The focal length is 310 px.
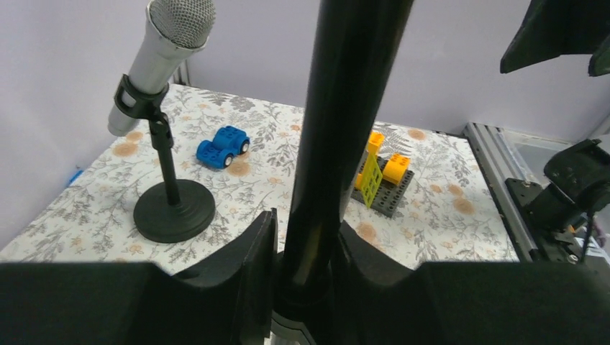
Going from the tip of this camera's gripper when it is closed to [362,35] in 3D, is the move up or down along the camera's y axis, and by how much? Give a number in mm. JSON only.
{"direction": "up", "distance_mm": 45}

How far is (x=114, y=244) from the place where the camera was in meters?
0.405

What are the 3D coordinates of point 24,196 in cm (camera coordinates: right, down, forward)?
(-37.5, 2.7, 40.6)

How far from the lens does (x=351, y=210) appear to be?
1.666ft

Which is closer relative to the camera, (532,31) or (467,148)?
(532,31)

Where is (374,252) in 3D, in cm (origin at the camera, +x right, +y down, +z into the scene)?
(2.0, 2.3, 9.1)

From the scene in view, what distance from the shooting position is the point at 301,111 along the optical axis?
0.714 m

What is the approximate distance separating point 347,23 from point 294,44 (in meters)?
0.698

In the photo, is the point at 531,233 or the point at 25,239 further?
the point at 531,233

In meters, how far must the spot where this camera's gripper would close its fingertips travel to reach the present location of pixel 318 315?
0.047

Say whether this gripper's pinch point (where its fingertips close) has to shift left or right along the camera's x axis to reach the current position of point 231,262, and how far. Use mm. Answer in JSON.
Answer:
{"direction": "left", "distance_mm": 18}

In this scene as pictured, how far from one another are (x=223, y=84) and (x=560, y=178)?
28.22 inches

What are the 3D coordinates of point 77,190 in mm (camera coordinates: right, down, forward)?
(-346, 22, 461)

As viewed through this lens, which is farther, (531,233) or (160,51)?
(531,233)

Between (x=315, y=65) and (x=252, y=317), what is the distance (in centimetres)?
5.9

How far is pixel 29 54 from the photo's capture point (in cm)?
38.0

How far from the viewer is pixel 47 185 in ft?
1.441

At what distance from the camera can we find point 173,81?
2.491 ft

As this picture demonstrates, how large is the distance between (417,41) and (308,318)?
0.697 metres

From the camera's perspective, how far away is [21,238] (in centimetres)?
39.4

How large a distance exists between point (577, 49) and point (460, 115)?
50.9cm

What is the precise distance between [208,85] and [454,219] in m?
0.646

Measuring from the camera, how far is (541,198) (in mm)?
521

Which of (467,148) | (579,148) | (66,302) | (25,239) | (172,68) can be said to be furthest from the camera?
(467,148)

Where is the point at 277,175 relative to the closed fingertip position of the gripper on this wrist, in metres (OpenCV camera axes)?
(-0.049, -0.019, 0.396)

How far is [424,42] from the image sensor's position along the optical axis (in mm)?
671

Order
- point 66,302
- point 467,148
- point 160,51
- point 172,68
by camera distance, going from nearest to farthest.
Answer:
1. point 66,302
2. point 160,51
3. point 172,68
4. point 467,148
